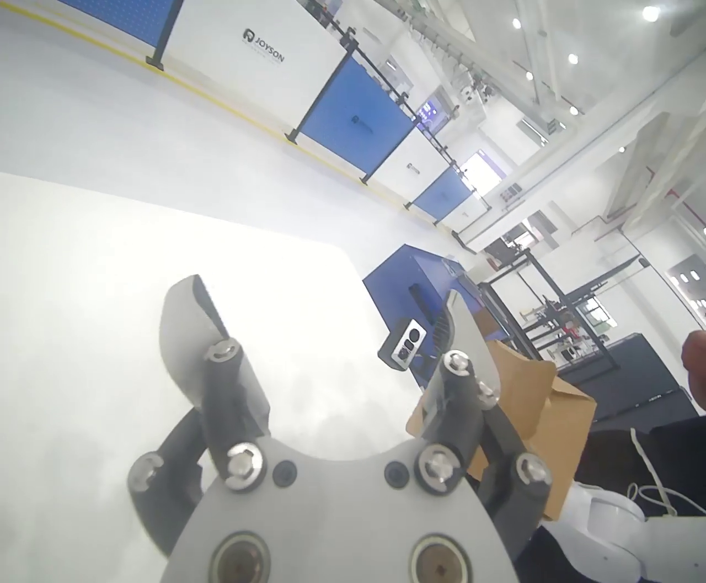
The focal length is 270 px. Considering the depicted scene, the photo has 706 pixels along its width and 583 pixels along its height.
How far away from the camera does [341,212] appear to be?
2.94 meters

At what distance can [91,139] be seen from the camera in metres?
1.29

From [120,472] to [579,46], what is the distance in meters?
6.83

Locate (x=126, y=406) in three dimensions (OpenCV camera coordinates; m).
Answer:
(-0.245, 0.131, 0.286)

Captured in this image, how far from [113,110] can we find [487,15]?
19.803 feet

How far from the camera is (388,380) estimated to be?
0.63 metres

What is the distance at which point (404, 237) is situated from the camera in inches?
154.27

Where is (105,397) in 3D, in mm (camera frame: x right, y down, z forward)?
(-263, 117, 277)

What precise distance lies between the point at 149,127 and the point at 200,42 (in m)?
1.15

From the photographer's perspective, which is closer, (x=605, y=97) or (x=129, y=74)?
(x=129, y=74)

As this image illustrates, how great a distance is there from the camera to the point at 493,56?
15.483 feet

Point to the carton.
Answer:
(530, 386)

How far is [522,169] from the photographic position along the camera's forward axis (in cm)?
507.3

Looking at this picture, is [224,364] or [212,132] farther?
[212,132]

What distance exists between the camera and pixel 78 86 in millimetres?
1414

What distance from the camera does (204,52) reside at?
2.17 metres

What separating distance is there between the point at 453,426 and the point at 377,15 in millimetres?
6091

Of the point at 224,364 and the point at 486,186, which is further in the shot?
the point at 486,186
